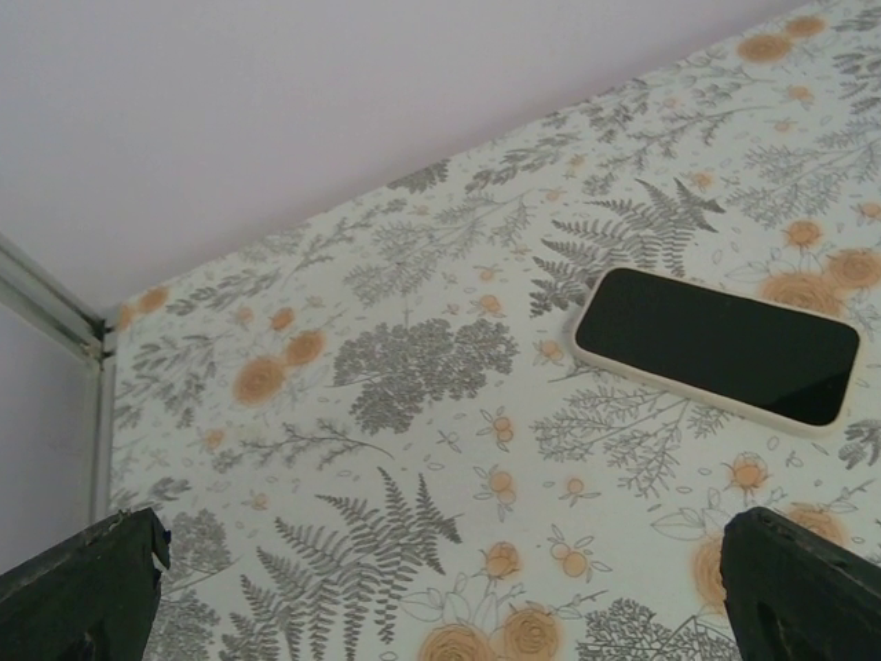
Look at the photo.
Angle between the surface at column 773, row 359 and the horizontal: 2 degrees
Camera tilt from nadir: 38 degrees
